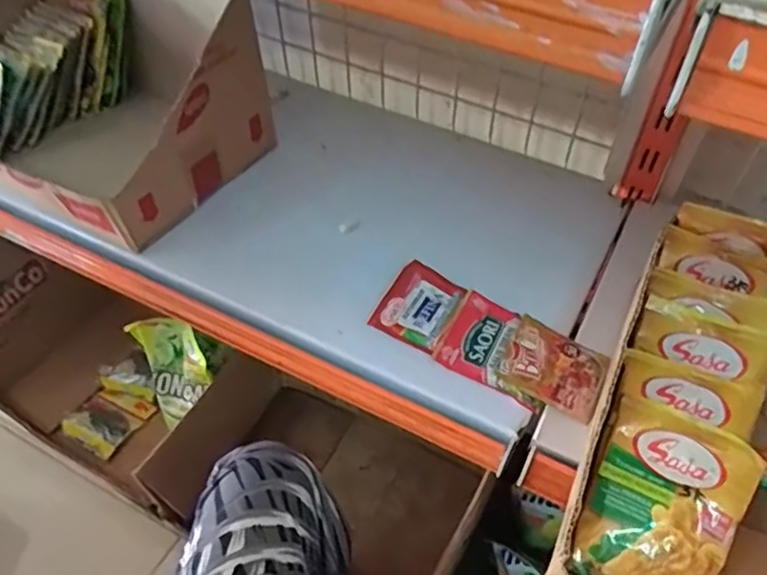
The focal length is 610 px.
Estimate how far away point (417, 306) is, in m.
0.536
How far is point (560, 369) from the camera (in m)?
0.503
